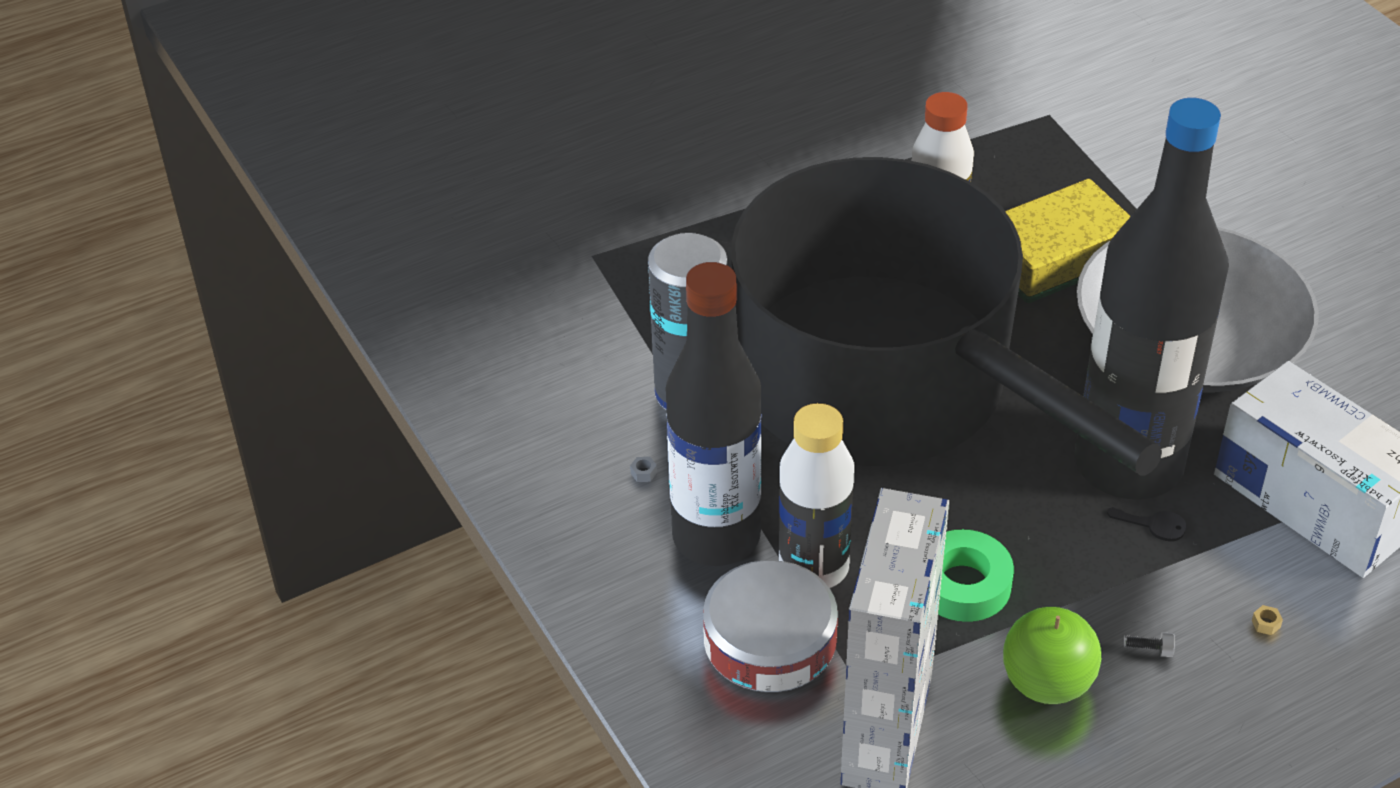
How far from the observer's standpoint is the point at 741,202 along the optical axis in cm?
164.2

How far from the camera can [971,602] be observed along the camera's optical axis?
1331 mm

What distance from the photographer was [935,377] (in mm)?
1385

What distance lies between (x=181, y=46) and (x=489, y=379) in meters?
0.509

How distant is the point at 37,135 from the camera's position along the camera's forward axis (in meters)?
3.059

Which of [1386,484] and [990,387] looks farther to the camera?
[990,387]

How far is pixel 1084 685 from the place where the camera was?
50.05 inches

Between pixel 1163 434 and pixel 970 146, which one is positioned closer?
pixel 1163 434

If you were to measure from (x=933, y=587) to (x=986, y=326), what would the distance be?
256 millimetres

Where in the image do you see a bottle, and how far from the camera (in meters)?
(714, 428), 1.286 meters

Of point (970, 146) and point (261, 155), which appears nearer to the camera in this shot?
point (970, 146)

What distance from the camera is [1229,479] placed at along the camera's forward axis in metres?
1.418

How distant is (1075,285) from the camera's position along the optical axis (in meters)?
1.566

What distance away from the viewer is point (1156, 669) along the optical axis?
1315 mm

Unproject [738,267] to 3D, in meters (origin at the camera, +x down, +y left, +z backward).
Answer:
(-0.089, -0.027, -1.459)

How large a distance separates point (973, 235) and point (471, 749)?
1.037 m

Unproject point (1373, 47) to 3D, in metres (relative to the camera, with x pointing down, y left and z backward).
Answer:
(-0.295, -0.573, -1.768)

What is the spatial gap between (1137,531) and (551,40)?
707 mm
